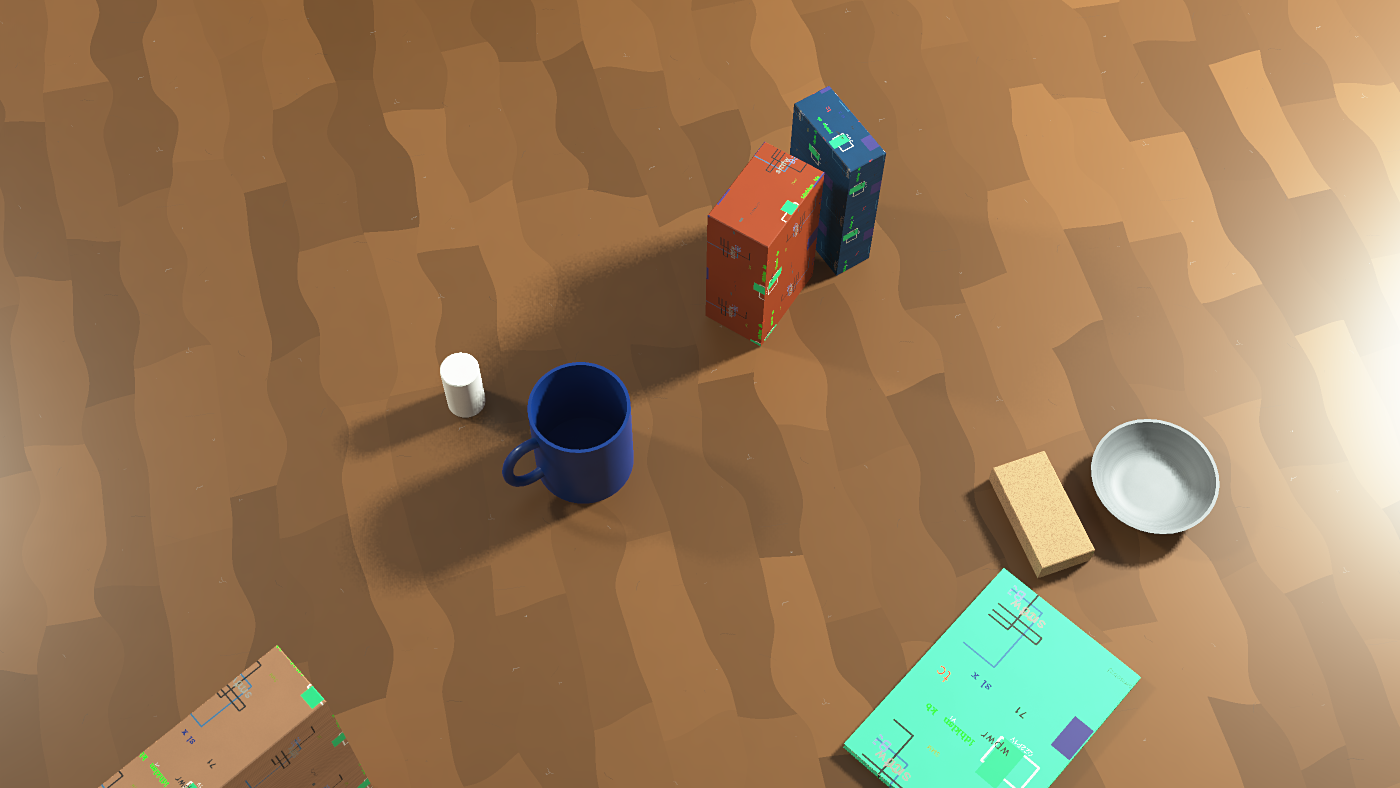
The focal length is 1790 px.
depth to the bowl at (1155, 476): 1.65 m.
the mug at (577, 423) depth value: 1.67 m.
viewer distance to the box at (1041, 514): 1.61 m.
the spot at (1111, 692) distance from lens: 1.54 m.
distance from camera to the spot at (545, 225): 1.78 m.
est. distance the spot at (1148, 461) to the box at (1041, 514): 0.13 m.
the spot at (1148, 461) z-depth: 1.65 m.
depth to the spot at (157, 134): 1.83 m.
